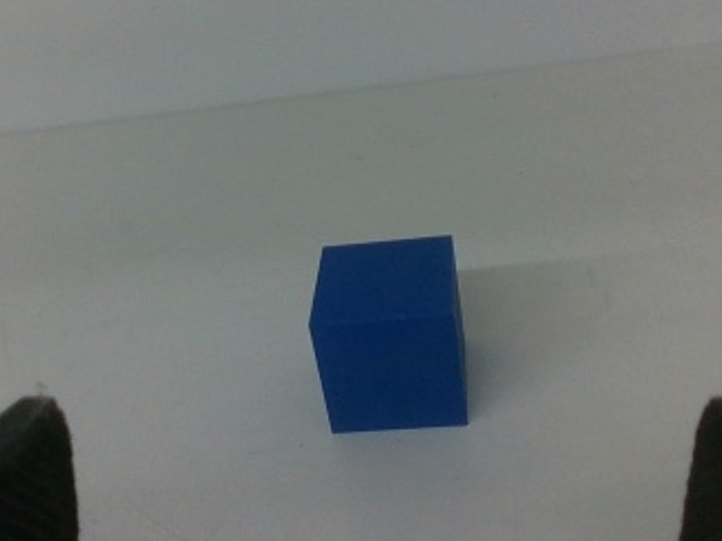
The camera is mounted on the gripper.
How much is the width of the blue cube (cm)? Around 5.0 centimeters, I'd say.
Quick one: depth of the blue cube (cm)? Roughly 33.5 centimeters.
